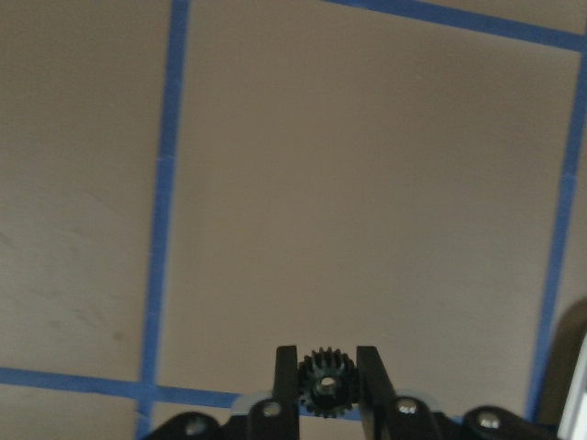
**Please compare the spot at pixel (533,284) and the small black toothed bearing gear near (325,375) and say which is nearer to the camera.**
the small black toothed bearing gear near (325,375)

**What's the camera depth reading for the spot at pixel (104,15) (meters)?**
0.229 meters

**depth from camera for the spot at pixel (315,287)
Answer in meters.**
0.255 meters

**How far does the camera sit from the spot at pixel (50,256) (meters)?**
0.241 meters

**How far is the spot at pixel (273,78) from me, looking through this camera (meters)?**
0.240 meters

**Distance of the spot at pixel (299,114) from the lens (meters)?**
0.243 meters

